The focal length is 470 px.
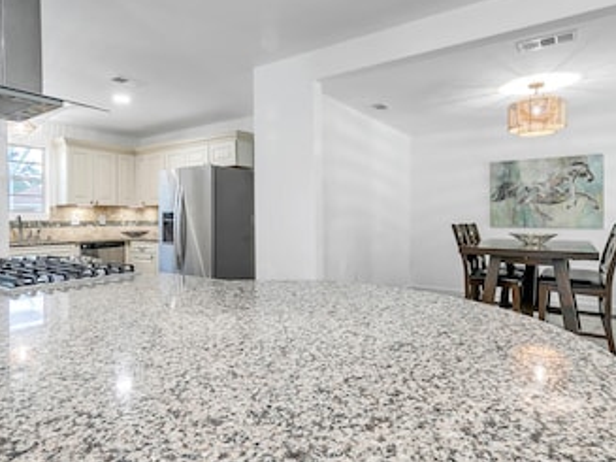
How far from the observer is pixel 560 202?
5.51m

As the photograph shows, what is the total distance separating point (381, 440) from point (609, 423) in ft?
0.85

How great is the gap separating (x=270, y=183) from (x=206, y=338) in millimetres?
2725

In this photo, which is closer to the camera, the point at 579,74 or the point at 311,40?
the point at 311,40

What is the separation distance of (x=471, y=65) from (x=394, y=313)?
123 inches

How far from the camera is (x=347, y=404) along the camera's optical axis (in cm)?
57

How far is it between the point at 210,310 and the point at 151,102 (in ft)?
12.7

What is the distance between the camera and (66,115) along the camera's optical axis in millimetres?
4793

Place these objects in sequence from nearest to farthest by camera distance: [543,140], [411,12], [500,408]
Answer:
[500,408]
[411,12]
[543,140]

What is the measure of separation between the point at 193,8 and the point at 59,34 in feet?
3.10

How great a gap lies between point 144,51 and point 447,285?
4617 mm

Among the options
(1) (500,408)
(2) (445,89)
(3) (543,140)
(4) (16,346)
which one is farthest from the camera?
(3) (543,140)

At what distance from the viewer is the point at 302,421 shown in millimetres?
515

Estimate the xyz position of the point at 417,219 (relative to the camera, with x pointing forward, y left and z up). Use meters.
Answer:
(6.39, -1.42, 0.14)

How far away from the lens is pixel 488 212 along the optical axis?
5.94m

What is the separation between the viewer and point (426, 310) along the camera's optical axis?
45.3 inches

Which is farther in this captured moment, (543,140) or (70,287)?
(543,140)

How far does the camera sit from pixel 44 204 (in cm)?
515

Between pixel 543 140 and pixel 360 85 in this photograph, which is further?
pixel 543 140

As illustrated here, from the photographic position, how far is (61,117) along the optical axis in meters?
4.90

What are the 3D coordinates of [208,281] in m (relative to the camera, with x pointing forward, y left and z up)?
(1.58, 0.35, -0.18)

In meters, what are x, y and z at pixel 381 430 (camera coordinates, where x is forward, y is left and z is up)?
(0.50, -0.07, -0.21)

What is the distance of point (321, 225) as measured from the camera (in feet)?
11.2
